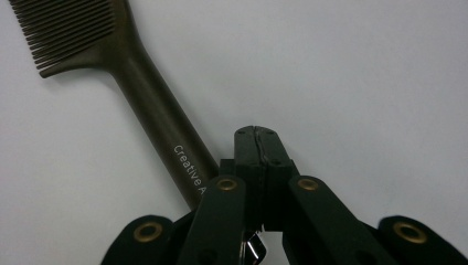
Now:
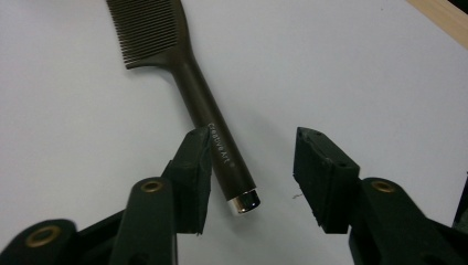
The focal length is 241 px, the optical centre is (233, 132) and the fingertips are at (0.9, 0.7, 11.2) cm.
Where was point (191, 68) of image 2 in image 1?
[140, 64]
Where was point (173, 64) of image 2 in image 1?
[113, 62]
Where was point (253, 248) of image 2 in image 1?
out of view
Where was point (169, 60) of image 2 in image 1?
[105, 56]
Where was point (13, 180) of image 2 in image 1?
out of view
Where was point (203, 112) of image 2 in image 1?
[166, 128]
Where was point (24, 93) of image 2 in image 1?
out of view
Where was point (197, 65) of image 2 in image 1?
[148, 59]
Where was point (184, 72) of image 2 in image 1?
[131, 71]
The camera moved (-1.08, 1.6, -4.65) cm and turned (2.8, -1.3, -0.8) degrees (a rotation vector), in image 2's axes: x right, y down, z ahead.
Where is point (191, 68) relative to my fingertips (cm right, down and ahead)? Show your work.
In image 1: (140, 64)
Lens distortion: small
With the camera's turn undone = (140, 64) rotated by (-2.8, 1.3, 0.8) degrees = (148, 76)
Parallax in x = 148 - 191 = -43 px
Pixels from centre = 148 - 233 = -85 px
Depth = (focal length * move right - pixels from centre * move ahead) / parallax = (241 * (-1.08) - (-85) * (-4.65)) / (-43) = (-260.28 - 395.25) / (-43) = -655.53 / (-43) = 15.2 cm
Right of the camera = (x - centre x) * depth / focal length = (191 - 233) * 15.2 / 241 = -2.6 cm
Down from the camera = (y - centre y) * depth / focal length = (68 - 132) * 15.2 / 241 = -4.0 cm
From the fingertips = (right, down, depth) - fingertips = (-2.6, -4.0, 15.2) - (0.9, 0.7, 11.2) = (-3.5, -4.7, 4.0) cm
Would the fingertips close on that exact spot? no
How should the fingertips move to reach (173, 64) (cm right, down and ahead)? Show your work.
In image 1: (113, 62)
Lens distortion: small
With the camera's turn undone = (113, 62) rotated by (-2.8, 1.3, 0.8) degrees = (122, 74)
Parallax in x = 122 - 173 = -51 px
Pixels from centre = 122 - 233 = -111 px
Depth = (focal length * move right - pixels from centre * move ahead) / parallax = (241 * (-1.08) - (-111) * (-4.65)) / (-51) = (-260.28 - 516.15) / (-51) = -776.43 / (-51) = 15.2 cm
Right of the camera = (x - centre x) * depth / focal length = (173 - 233) * 15.2 / 241 = -3.8 cm
Down from the camera = (y - centre y) * depth / focal length = (64 - 132) * 15.2 / 241 = -4.3 cm
From the fingertips = (right, down, depth) - fingertips = (-3.8, -4.3, 15.2) - (0.9, 0.7, 11.2) = (-4.7, -5.0, 4.0) cm
Would the fingertips close on that exact spot? no
